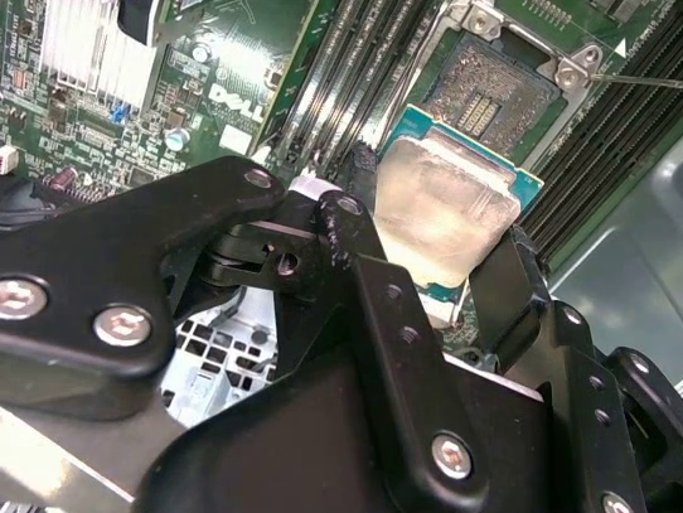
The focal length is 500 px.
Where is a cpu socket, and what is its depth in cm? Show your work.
Location: (489, 82)
Edge pixels: (430, 29), (573, 116)
Size in the image = sqrt((573 - 430)^2 + (116 - 29)^2) = 167 px
True size: about 7.7 cm
Depth = focal length * true size / size in the image = 500 * 7.7 / 167 = 23.1 cm
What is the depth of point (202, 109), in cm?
23.3
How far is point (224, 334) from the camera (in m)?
0.325
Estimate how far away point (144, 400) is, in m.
0.061
